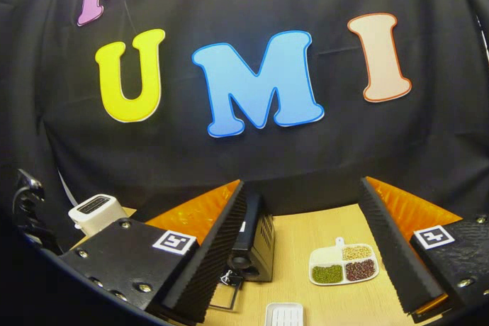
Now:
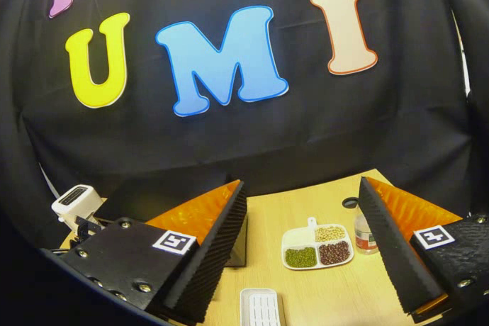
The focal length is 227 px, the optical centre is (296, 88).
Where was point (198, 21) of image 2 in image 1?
[235, 43]
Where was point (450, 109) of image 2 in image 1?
[478, 135]
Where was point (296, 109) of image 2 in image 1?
[330, 134]
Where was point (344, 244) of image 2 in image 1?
[370, 262]
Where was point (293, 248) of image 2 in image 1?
[320, 265]
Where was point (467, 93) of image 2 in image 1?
out of view
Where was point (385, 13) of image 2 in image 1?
[420, 39]
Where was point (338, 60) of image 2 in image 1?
[373, 87]
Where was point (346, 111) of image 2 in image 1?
[379, 137]
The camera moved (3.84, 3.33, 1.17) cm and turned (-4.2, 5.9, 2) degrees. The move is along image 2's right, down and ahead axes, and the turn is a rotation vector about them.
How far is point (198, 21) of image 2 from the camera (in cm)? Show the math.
Same point in image 1: (235, 43)
Lens distortion: too large to triangulate
Estimated depth ~ 59.1 cm
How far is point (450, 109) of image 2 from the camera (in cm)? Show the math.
Same point in image 1: (478, 135)
Lens distortion: too large to triangulate
Estimated depth ~ 59.4 cm
